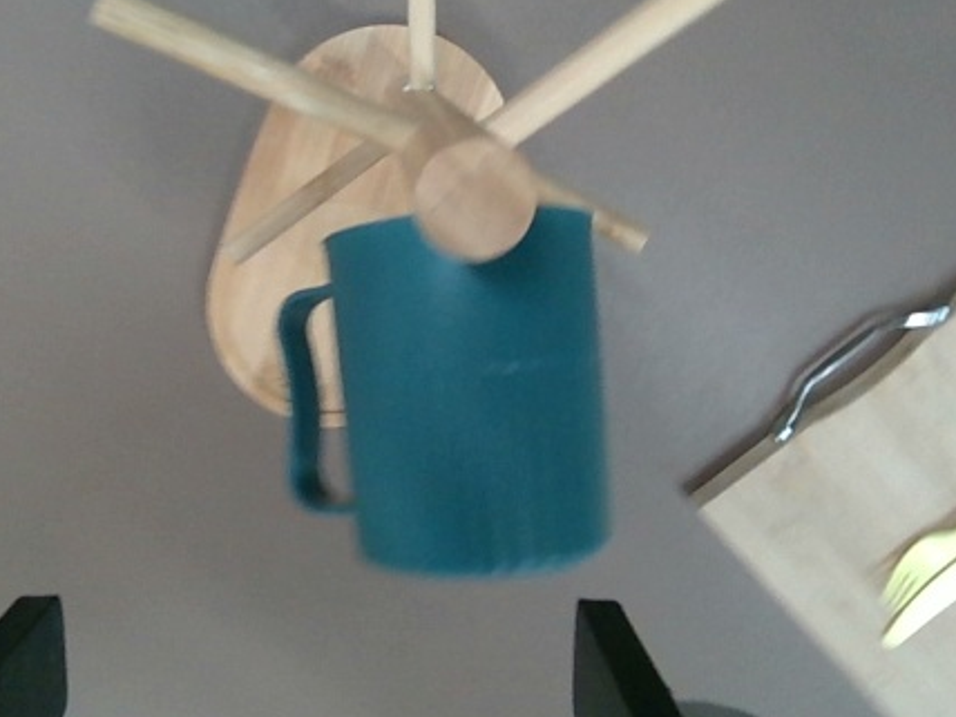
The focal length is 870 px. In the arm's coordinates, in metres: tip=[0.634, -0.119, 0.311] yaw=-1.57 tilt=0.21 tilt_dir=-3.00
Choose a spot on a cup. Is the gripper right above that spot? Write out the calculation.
Cup: at (467, 392)
Spot straight below the gripper: (329, 387)
Gap right in the image ≈ 0.037 m
Gap up in the image ≈ 0.026 m
Image right, in the arm's axes = (cos(yaw), sin(yaw)) = (cos(-1.57), sin(-1.57)) = (0.001, -1.000)
Image up, in the arm's axes = (-sin(yaw), cos(yaw)) = (1.000, 0.001)
Move = gap right · image right + gap up · image up = 0.037 · (0.001, -1.000) + 0.026 · (1.000, 0.001) = (0.026, -0.037) m
New position = tip + move = (0.634, -0.119) + (0.026, -0.037) = (0.660, -0.156) m
Length of the move = √(0.026² + (-0.037)²) = 0.045 m
Lined up (within 0.02 m)? 0.045 ≥ 0.02, so no
